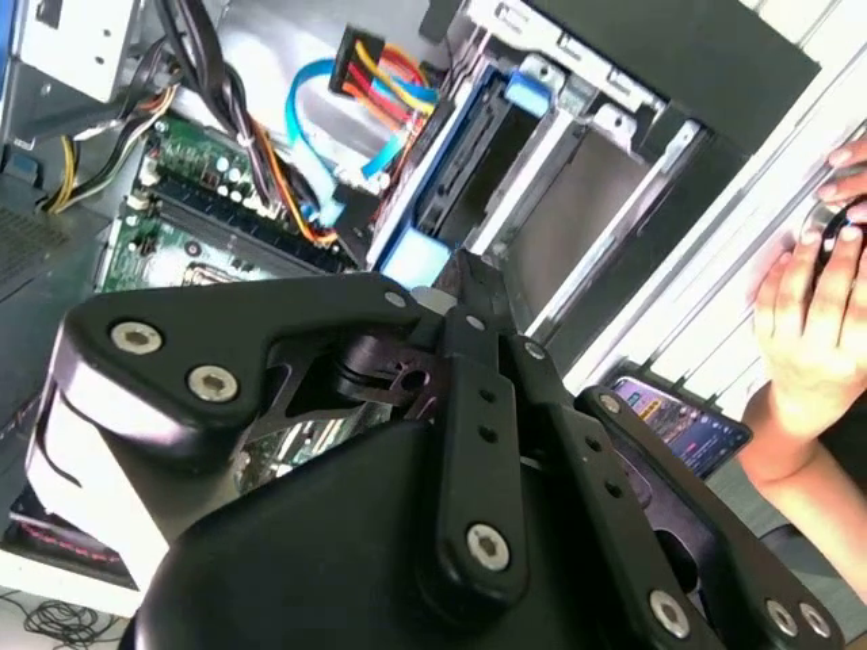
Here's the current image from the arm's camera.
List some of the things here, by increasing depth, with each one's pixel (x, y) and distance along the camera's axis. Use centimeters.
- green circuit board: [205, 159]; 35.0 cm
- green circuit board: [144, 251]; 37.5 cm
- smartphone: [703, 439]; 49.4 cm
- black coiled cable: [77, 627]; 187.9 cm

